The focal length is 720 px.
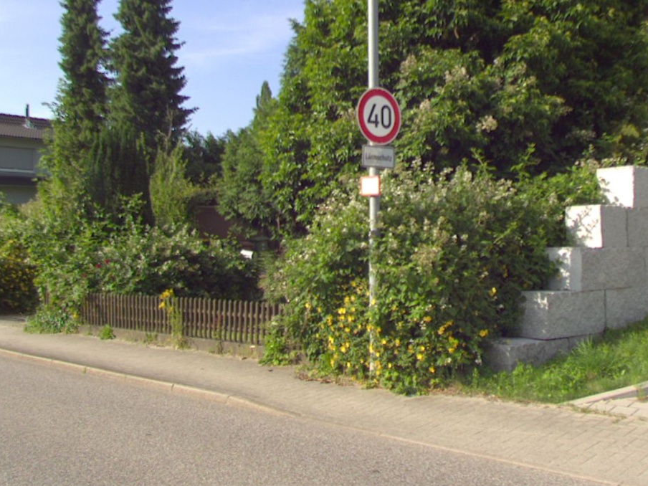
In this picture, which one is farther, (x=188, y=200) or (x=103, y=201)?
(x=188, y=200)

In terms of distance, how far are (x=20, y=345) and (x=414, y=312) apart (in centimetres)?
768

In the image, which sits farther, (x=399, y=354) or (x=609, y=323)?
(x=609, y=323)

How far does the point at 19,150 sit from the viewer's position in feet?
126

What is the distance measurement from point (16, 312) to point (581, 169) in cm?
1430

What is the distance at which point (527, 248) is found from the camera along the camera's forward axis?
338 inches

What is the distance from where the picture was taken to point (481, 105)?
35.9 ft

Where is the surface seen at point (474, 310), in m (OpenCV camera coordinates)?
(1.62, 0.70, 7.60)

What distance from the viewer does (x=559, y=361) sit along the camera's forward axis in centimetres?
767

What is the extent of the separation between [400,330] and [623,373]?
2.24 m

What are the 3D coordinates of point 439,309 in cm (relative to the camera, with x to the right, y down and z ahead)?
(119, 67, 731)

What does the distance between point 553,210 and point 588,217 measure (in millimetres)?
641

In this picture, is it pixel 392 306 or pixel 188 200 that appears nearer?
pixel 392 306

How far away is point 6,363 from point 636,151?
33.6 ft

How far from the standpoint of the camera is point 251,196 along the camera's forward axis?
1692 cm

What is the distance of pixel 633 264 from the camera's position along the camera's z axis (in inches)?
348

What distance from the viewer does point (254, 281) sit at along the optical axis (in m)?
16.2

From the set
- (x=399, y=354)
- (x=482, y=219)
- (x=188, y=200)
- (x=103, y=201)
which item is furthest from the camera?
(x=188, y=200)

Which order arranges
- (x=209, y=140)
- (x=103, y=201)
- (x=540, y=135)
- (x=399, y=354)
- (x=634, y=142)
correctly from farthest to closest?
(x=209, y=140) → (x=103, y=201) → (x=634, y=142) → (x=540, y=135) → (x=399, y=354)

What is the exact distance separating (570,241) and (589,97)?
358 centimetres

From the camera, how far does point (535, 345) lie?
7712 mm

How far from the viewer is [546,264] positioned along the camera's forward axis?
334 inches

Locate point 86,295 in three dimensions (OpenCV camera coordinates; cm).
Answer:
(-417, 91, 1269)
